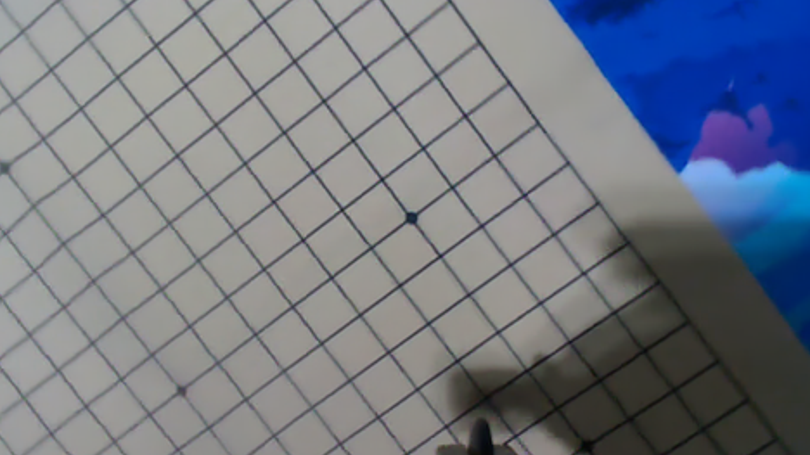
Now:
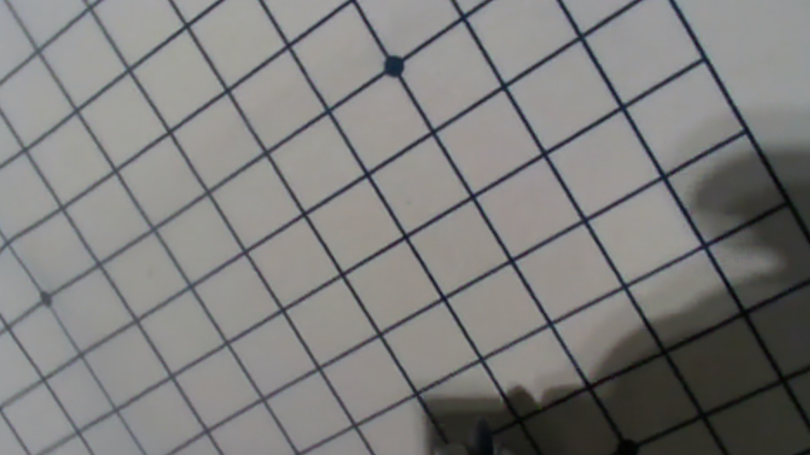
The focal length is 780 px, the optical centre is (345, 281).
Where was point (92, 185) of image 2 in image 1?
[181, 274]
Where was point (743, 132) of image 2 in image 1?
[596, 204]
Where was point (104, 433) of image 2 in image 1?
[197, 447]
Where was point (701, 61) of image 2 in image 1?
[566, 164]
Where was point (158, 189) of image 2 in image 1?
[229, 271]
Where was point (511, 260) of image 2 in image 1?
[468, 294]
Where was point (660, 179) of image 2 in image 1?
[552, 236]
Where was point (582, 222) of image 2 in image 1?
[509, 266]
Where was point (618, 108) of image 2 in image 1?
[522, 196]
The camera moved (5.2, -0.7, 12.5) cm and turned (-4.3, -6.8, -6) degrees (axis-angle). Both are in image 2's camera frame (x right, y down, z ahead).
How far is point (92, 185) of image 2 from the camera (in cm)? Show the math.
Match in image 1: (181, 274)
Lens distortion: small
Corrected for the turn = (181, 274) rotated by (4.3, 6.8, 6) degrees = (280, 204)
Disparity in x = 280 - 92 = 188 px
Pixels from centre = 280 - 345 = -65 px
Depth = (focal length * move right - pixels from centre * move ahead) / disparity = (780 * 5.2 - (-65) * 12.5) / 188 = (4056 - (-812.5)) / 188 = 4868.5 / 188 = 25.9 cm
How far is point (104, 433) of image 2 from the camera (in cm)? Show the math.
Match in image 1: (197, 447)
Lens distortion: small
Corrected for the turn = (197, 447) rotated by (4.3, 6.8, 6) degrees = (279, 373)
Disparity in x = 279 - 104 = 175 px
Pixels from centre = 279 - 345 = -66 px
Depth = (focal length * move right - pixels from centre * move ahead) / disparity = (780 * 5.2 - (-66) * 12.5) / 175 = (4056 - (-825)) / 175 = 4881 / 175 = 27.9 cm
